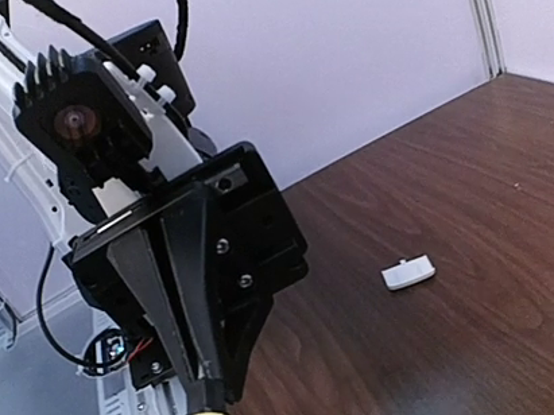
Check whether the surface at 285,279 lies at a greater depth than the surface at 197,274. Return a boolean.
True
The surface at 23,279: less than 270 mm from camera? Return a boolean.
False
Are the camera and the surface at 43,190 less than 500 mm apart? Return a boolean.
True
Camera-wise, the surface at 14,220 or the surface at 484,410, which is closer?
The surface at 484,410.
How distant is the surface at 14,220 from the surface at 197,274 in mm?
~596 mm.
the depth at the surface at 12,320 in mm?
~645 mm.
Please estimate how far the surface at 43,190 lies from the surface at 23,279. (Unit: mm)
~332 mm.
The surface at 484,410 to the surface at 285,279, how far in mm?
~203 mm.
